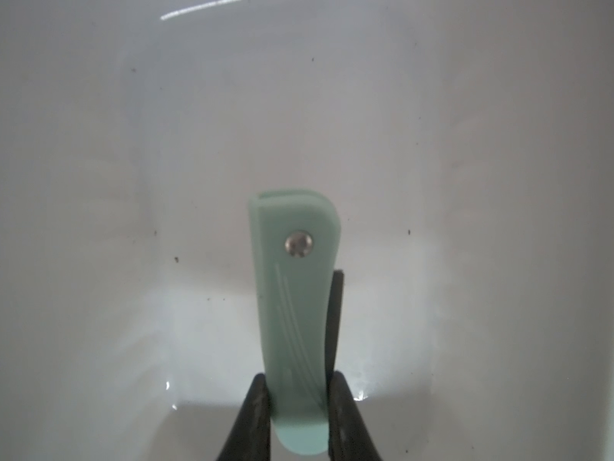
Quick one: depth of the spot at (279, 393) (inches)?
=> ~3.2 in
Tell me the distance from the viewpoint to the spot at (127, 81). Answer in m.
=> ~0.115 m
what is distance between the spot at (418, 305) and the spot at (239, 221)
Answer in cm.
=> ~9.2 cm
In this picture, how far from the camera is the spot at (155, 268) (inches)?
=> ~4.9 in
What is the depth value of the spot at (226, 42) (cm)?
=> ~11.2 cm
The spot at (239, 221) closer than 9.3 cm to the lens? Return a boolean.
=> False
